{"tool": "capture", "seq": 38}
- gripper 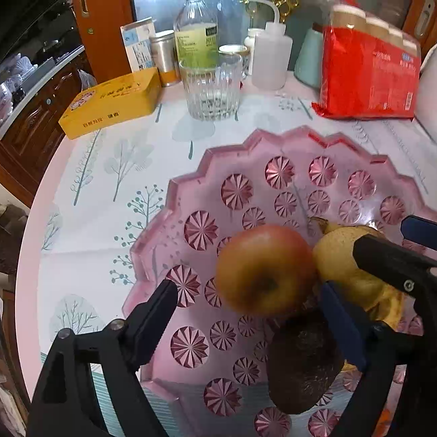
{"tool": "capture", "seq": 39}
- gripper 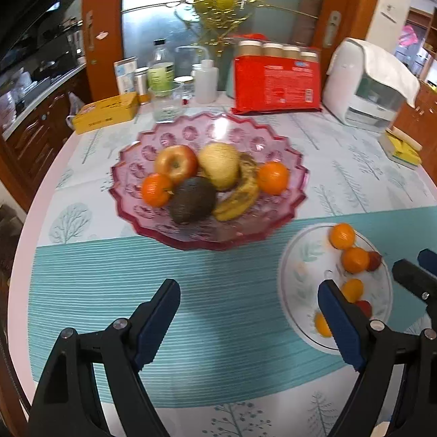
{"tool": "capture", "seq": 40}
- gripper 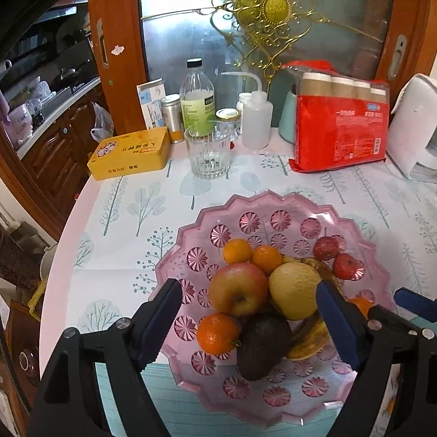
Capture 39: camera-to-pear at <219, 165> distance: 26.7 centimeters.
